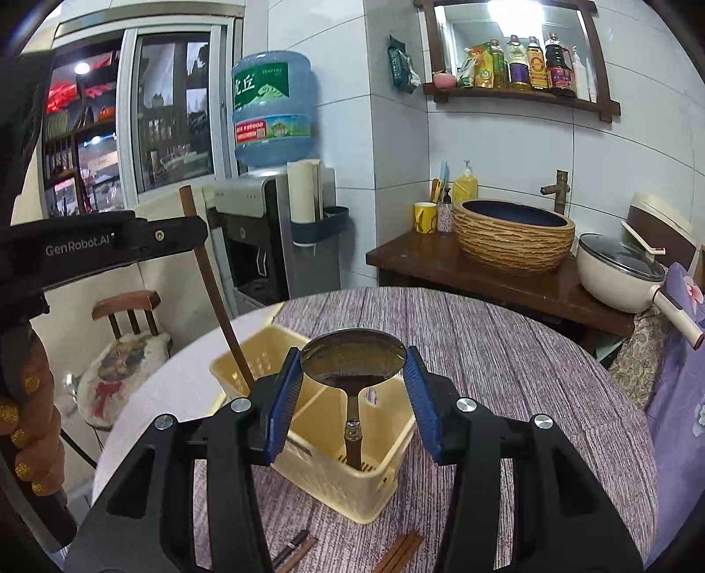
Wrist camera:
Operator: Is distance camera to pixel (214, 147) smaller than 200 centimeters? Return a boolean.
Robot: True
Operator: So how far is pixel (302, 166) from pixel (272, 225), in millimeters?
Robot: Approximately 181 millimeters
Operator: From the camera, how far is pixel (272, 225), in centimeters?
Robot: Approximately 70.8 centimeters
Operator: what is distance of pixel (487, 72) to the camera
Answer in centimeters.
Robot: Approximately 62.7 centimeters
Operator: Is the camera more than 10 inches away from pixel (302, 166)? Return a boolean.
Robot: True
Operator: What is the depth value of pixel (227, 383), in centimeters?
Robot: Approximately 15.9 centimeters
